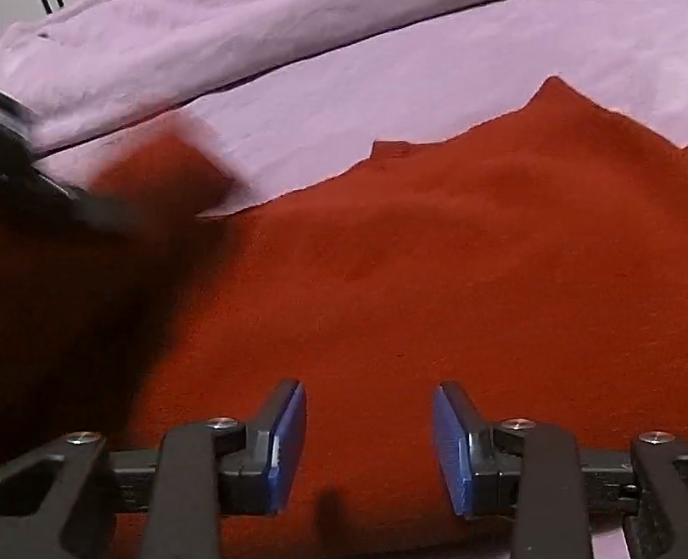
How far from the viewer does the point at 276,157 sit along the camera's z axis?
0.48m

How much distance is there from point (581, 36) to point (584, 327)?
0.38 meters

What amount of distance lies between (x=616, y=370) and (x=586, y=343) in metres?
0.02

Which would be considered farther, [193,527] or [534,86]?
[534,86]

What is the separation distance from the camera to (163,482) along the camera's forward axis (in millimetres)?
79

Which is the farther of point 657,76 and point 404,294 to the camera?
point 657,76

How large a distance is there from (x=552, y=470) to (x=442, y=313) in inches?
6.09

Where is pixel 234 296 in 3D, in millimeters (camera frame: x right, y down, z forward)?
(-49, 8, 285)

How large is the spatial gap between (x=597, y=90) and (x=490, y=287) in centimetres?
23.5

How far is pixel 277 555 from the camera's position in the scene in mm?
164

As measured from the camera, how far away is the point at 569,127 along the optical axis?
1.015 ft

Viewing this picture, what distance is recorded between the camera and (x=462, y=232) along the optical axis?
0.879ft

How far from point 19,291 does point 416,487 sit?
0.542ft

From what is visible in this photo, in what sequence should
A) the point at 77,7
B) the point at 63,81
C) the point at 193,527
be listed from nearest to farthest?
the point at 193,527 < the point at 63,81 < the point at 77,7

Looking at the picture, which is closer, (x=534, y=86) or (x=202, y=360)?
(x=202, y=360)

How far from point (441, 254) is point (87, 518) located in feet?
0.67

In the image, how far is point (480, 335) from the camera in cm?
22.0

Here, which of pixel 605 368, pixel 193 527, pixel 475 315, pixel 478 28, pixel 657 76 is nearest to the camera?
pixel 193 527

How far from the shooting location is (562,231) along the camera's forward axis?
0.807 feet

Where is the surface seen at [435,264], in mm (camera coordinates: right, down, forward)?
(37, -6, 259)

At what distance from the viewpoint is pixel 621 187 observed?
0.26 metres

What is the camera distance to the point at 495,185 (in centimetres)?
29.2

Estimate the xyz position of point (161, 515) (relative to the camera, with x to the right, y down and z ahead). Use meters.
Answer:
(-0.022, 0.028, 0.071)
